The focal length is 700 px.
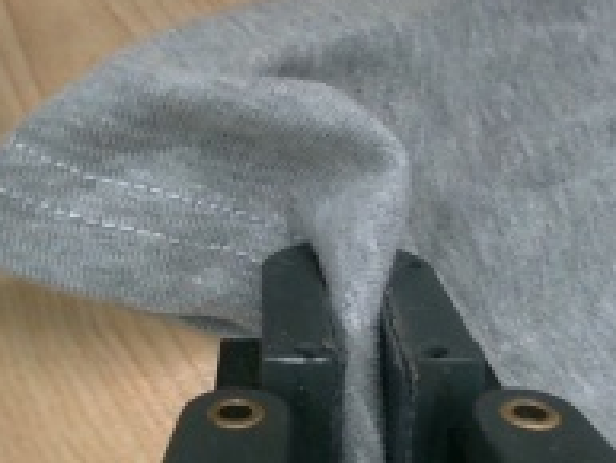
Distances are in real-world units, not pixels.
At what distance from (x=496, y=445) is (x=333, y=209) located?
0.04 m

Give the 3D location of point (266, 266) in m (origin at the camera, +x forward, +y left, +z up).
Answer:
(0.096, 0.006, -0.005)

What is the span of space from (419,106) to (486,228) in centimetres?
2.8

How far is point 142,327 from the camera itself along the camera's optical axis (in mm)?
98

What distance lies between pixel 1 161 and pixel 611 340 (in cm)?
9.3

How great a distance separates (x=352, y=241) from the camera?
9.5cm

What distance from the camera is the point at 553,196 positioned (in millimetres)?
110

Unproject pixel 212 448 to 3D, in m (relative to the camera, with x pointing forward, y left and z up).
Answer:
(0.064, 0.009, -0.020)

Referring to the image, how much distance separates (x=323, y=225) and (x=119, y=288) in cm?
3.0

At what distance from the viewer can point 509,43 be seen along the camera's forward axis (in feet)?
0.44

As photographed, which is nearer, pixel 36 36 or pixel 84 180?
pixel 84 180

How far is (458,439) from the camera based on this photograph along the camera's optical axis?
73 millimetres

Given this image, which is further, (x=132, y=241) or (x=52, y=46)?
(x=52, y=46)

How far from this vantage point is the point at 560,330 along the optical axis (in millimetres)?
96

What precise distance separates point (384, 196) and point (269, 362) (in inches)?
1.31

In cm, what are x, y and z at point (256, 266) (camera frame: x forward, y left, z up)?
(10.1, 0.7, -0.5)

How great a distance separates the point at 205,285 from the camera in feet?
0.32

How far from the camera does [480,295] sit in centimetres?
9.8

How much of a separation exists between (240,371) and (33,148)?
5.1 centimetres

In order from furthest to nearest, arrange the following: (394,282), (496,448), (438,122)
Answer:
(438,122)
(394,282)
(496,448)

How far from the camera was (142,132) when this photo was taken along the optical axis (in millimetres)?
105

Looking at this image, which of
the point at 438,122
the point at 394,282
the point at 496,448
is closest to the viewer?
the point at 496,448

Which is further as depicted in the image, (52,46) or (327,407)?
(52,46)
